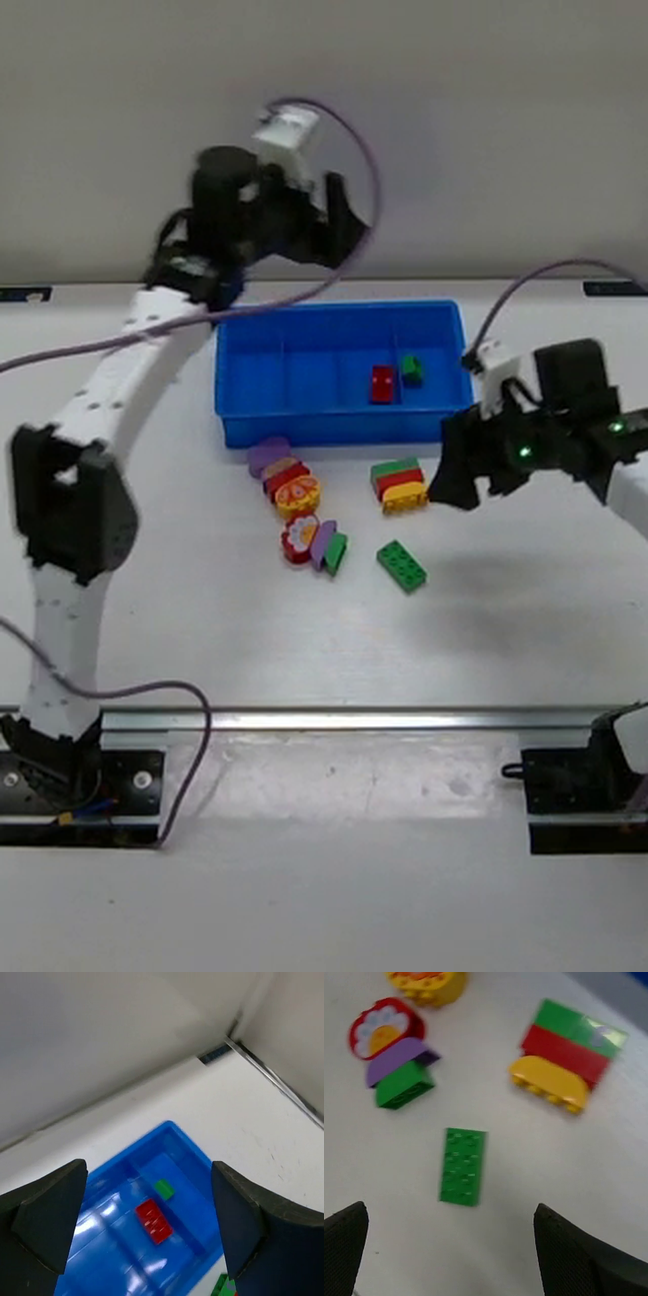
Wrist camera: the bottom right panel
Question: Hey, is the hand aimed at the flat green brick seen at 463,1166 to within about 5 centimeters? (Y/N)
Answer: N.

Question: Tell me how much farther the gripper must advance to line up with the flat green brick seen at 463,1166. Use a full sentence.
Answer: The remaining forward travel before the fingers are even with the flat green brick seen at 463,1166 is 11 centimeters.

